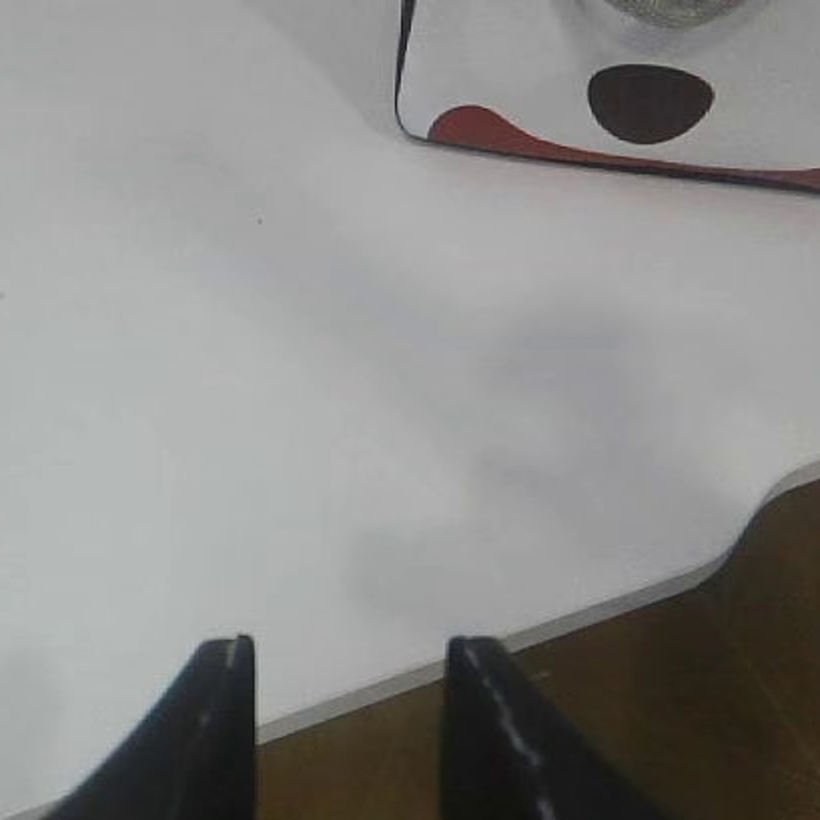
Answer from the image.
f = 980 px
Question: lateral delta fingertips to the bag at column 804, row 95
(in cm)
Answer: right: 19.9

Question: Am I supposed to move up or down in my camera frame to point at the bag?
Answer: up

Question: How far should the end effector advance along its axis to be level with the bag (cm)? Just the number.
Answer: 35.6

